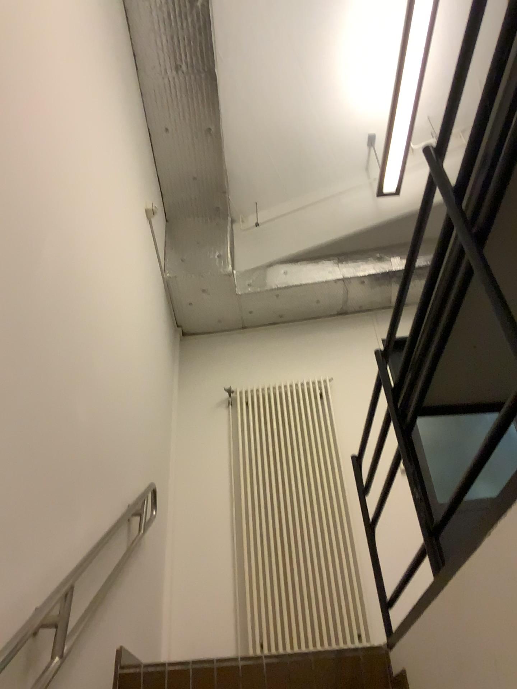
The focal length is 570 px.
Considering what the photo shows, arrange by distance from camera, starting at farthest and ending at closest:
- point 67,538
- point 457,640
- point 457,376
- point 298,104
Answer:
point 298,104
point 457,376
point 67,538
point 457,640

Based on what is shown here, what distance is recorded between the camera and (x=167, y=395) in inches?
186

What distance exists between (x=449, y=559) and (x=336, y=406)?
2666 millimetres

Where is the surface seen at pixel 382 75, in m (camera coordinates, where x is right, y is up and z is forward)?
(0.97, 2.04, 4.42)

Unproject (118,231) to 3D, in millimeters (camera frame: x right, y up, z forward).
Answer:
(-753, 576, 3086)

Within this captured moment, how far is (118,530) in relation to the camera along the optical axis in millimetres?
2594

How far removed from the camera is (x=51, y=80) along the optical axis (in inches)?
81.7

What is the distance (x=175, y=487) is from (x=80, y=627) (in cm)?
228

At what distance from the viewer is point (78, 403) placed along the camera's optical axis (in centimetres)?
215

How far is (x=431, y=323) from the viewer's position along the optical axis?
1.86 m

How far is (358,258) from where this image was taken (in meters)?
4.76

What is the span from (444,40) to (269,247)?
2032 mm

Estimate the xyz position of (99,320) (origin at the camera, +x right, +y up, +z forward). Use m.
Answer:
(-0.70, 0.08, 2.53)

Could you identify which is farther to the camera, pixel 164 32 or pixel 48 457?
pixel 164 32

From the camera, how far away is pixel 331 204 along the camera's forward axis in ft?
16.1

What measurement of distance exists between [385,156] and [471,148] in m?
2.83

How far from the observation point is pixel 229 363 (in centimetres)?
488

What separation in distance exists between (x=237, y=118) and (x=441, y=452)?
3.09 metres

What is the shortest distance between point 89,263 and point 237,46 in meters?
2.58

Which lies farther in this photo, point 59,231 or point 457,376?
point 457,376

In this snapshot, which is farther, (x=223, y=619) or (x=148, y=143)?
(x=148, y=143)

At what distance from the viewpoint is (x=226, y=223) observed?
16.1 feet

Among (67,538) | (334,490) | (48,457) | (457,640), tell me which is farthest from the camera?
(334,490)
